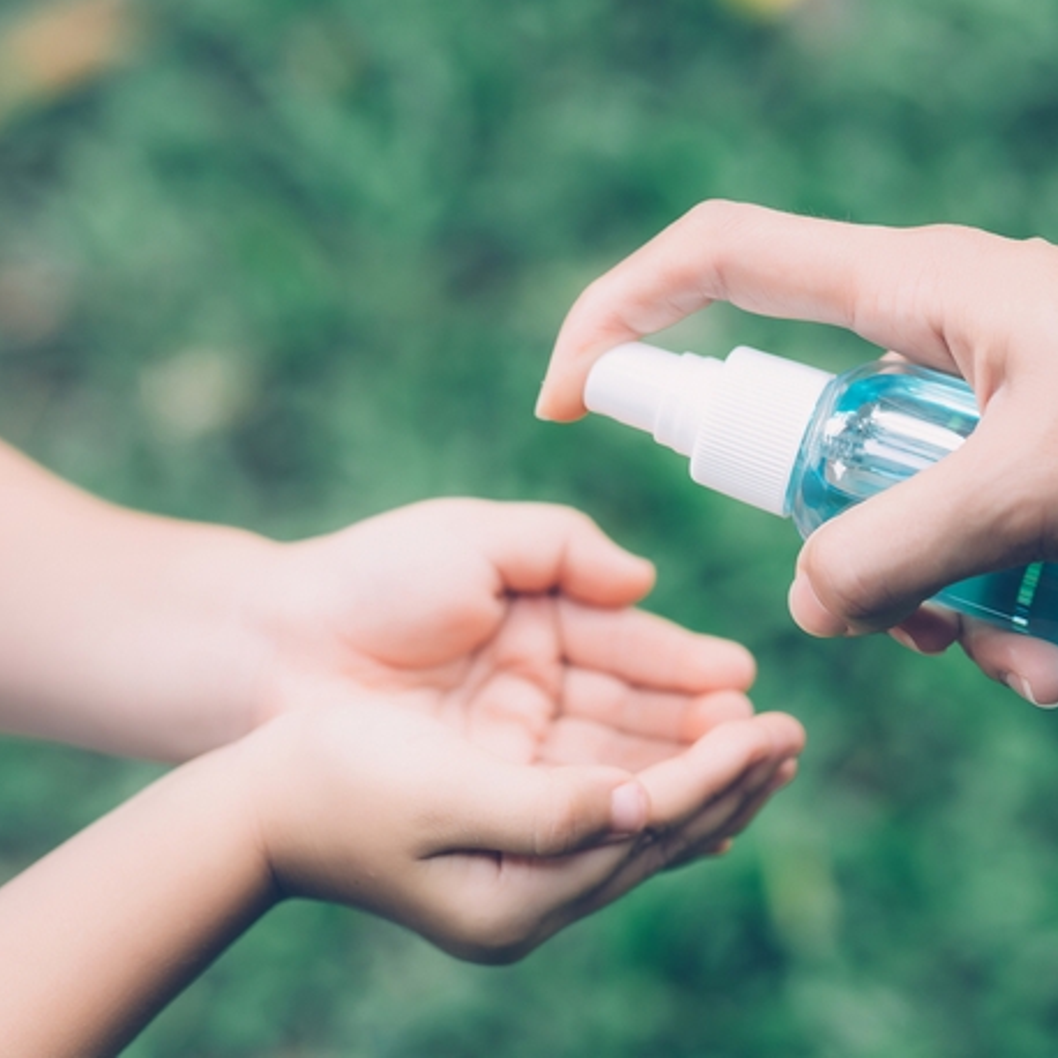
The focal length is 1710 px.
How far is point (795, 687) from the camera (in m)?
0.439
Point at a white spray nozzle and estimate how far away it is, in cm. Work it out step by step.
Position in the image: (714, 412)
Edge pixels: (590, 373), (802, 442)
Size in the image = sqrt((802 - 590)^2 + (442 - 373)^2) = 223 px
True size: about 3.8 cm
Depth = focal length * true size / size in the image = 1710 * 3.8 / 223 = 29.1 cm
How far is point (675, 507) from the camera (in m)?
0.444
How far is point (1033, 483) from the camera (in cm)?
26.2
